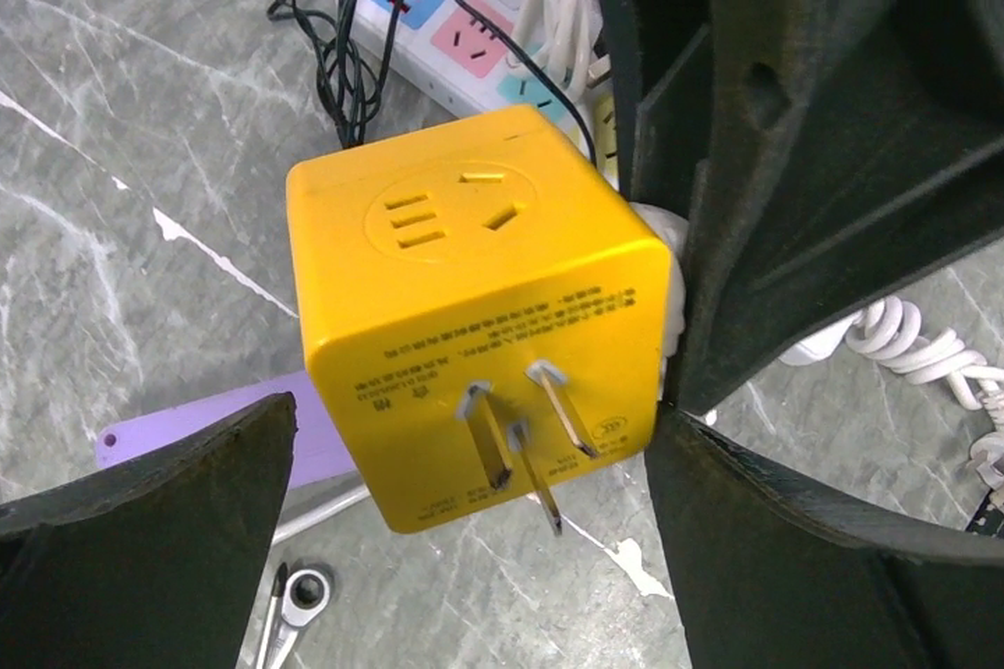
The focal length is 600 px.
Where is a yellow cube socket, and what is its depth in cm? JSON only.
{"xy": [480, 264], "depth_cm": 9.3}
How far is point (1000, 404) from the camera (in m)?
0.288
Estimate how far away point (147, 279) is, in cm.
31.1
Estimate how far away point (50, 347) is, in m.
0.305
